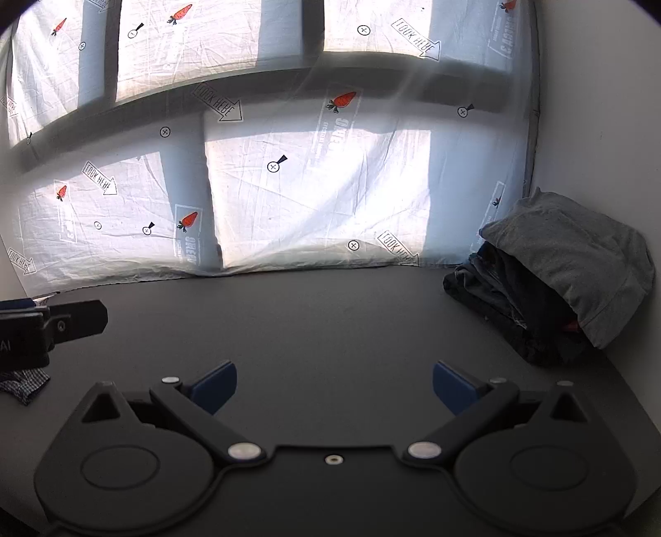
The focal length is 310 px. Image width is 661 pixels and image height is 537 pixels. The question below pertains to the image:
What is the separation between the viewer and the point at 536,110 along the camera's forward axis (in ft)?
1.99

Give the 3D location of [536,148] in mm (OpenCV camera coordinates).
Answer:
(556, -388, 663)

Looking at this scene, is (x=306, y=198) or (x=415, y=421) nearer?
(x=415, y=421)

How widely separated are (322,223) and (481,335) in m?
0.48

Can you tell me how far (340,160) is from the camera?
0.69 meters

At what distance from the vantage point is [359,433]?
16.49 inches

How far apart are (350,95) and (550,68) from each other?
54.5 centimetres

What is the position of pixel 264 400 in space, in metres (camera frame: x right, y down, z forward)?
(-0.119, 0.185, 0.470)

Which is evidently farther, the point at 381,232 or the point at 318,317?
the point at 381,232

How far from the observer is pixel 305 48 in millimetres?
541

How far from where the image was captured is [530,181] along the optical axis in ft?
2.38

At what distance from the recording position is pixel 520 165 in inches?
27.48

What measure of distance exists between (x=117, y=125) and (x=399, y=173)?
76.2cm

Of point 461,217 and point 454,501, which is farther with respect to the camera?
point 461,217

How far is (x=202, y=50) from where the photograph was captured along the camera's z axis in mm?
518

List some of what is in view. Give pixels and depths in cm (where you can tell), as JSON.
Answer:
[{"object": "white wall", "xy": [599, 103]}, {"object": "grey garment", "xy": [578, 255], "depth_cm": 43.1}]

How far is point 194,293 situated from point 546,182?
987mm

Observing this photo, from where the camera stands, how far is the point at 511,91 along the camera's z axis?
584 mm
